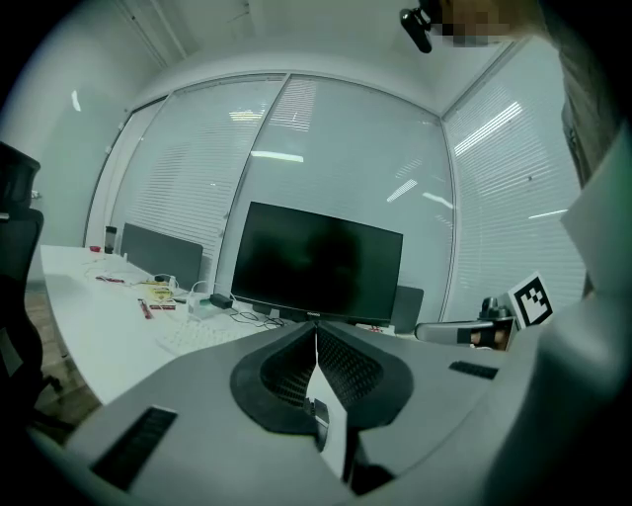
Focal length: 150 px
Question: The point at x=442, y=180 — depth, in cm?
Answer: Roughly 74.5 cm

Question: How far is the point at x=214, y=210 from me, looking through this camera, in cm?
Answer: Roughly 66.2 cm

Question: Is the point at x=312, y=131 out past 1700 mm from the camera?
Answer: No

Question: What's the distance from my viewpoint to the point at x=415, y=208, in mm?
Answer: Roughly 721 mm

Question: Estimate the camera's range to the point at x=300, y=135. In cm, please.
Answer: Roughly 71.3 cm

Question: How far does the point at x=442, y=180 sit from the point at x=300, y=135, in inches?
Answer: Roughly 36.8 in

